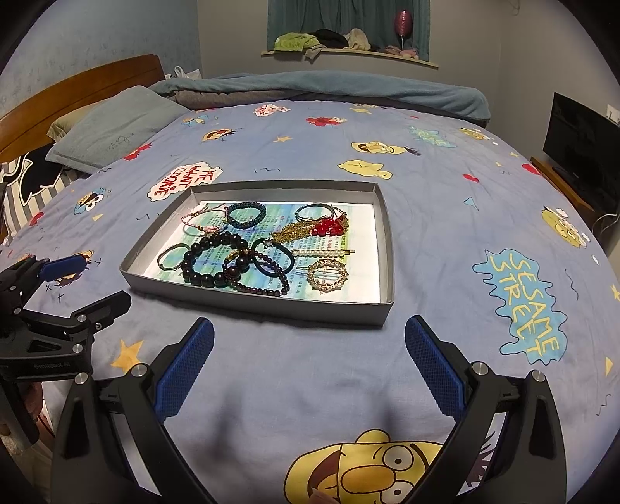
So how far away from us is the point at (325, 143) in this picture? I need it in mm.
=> 517 mm
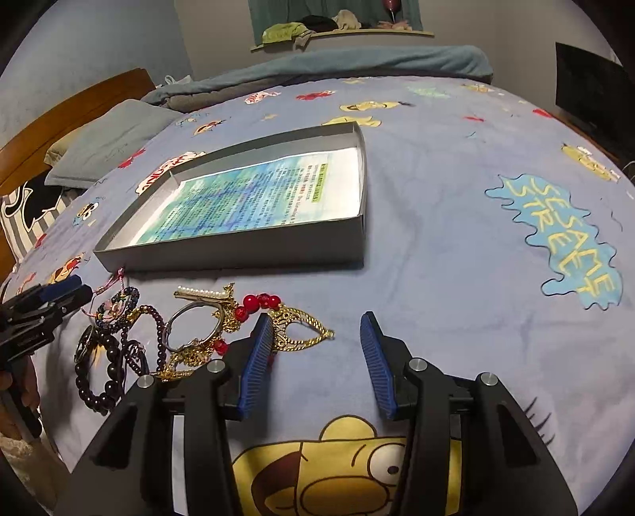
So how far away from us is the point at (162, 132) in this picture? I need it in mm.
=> 768 mm
